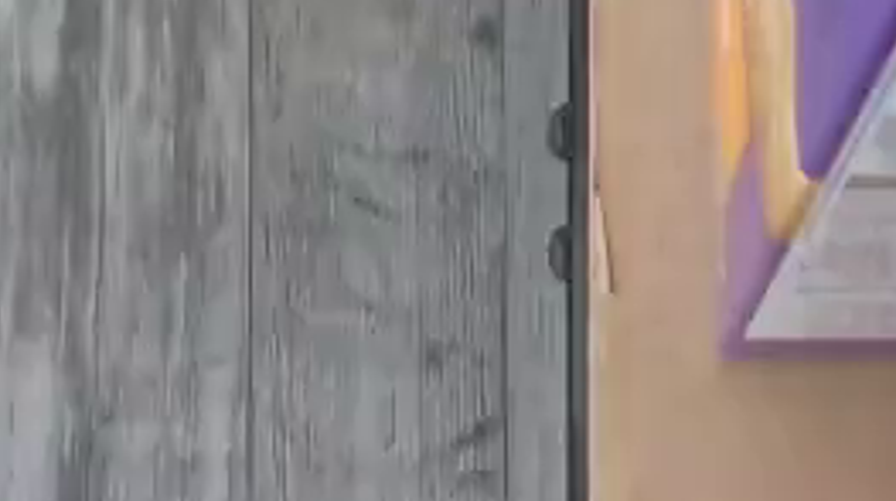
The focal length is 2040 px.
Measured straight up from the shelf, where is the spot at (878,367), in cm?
0.0 cm
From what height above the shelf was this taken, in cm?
31.5 cm
